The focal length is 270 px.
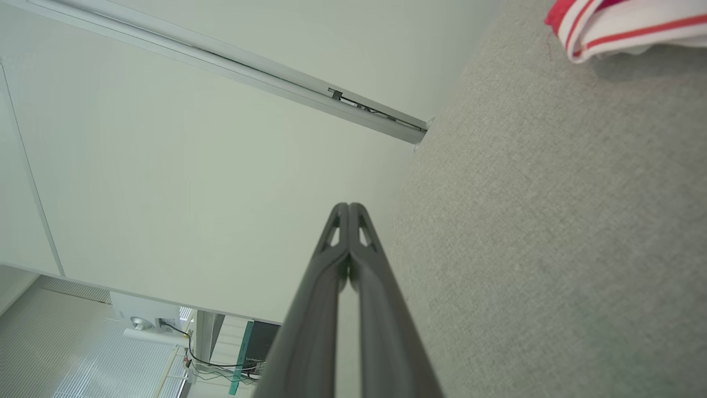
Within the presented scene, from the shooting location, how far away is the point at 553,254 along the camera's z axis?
0.513 ft

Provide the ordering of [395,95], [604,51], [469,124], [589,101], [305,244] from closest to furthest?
1. [604,51]
2. [589,101]
3. [469,124]
4. [395,95]
5. [305,244]

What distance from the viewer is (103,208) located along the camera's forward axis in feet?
2.87

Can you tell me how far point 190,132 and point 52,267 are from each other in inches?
37.05

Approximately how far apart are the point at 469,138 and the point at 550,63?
0.09 metres

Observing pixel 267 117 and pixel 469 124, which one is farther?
pixel 267 117

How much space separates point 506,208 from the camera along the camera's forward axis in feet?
0.65

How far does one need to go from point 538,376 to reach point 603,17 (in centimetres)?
19.2

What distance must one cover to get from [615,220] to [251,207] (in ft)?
2.75

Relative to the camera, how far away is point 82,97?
0.67m

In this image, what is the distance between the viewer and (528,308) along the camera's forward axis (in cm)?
16.1

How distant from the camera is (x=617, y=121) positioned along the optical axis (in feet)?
0.47

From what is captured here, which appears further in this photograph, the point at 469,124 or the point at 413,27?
the point at 413,27

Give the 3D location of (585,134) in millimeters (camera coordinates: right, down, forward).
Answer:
(140, -36, 158)

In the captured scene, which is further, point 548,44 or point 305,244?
point 305,244

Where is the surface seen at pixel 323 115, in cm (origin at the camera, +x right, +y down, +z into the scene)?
(-7.0, -19.7, 67.5)

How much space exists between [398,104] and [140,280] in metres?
1.20

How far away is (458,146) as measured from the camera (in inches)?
11.34

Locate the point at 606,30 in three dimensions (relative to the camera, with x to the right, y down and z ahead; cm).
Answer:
(12.6, -8.1, 12.8)

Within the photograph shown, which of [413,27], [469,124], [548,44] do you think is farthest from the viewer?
[413,27]

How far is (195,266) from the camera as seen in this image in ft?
3.32

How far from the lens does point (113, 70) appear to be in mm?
634

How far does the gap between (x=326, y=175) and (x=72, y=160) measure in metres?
0.77
